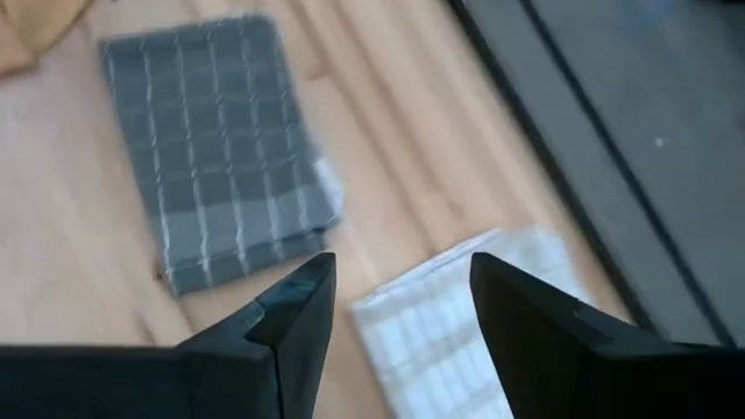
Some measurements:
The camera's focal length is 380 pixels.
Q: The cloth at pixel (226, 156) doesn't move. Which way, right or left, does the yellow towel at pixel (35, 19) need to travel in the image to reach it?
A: Right
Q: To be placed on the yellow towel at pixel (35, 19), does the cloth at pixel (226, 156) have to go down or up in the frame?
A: Up
